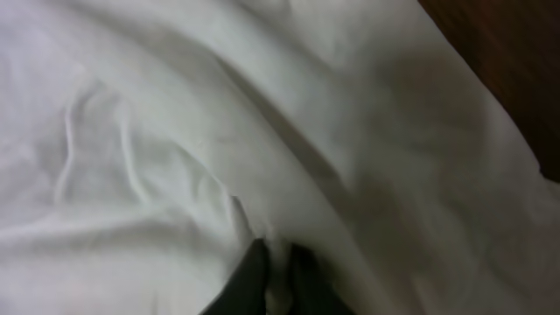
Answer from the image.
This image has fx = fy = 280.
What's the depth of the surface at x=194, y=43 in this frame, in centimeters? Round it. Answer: ~13 centimeters
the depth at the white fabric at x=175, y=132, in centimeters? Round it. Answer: ~13 centimeters
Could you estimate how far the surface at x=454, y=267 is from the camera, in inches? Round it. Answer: ~5 inches
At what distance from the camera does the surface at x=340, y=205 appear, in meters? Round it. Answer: ~0.13 meters
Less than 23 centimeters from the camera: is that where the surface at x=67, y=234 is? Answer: yes
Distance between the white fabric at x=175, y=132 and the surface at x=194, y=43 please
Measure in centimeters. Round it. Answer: ~4 centimeters
